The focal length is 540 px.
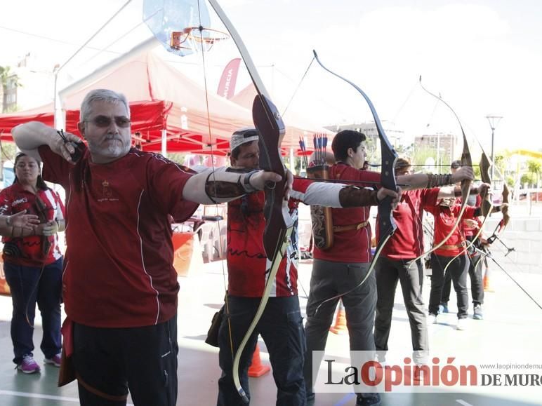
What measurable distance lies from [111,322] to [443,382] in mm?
2677

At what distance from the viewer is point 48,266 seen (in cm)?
364

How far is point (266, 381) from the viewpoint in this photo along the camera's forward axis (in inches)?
138

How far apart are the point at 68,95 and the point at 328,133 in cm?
270

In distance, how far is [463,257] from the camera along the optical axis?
528 centimetres

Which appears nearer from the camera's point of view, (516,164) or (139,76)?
(139,76)

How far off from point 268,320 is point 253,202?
50 cm

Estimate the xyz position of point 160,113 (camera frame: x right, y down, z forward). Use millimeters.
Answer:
(-1242, -1002, 6100)

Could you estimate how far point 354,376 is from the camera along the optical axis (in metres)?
3.26

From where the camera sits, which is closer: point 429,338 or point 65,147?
point 65,147

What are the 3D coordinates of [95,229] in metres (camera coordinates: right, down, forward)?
(-0.53, 0.08, 1.65)

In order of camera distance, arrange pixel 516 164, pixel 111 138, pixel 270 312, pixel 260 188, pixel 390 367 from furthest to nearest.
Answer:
pixel 516 164 → pixel 390 367 → pixel 270 312 → pixel 111 138 → pixel 260 188

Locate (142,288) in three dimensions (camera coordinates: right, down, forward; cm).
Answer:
(-38, 26, 163)

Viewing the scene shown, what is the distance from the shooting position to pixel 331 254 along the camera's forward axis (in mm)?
2914

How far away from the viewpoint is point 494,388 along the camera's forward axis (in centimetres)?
351

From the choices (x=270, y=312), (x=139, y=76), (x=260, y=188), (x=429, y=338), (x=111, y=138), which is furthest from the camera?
(x=139, y=76)

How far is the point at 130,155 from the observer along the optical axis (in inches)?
67.0

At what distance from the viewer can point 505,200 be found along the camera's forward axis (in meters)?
3.48

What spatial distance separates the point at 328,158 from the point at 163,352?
1726 millimetres

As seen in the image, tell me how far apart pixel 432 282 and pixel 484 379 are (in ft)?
5.46

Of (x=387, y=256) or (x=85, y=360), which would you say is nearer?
(x=85, y=360)

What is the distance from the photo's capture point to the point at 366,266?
293cm

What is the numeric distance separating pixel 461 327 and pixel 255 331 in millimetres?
3368
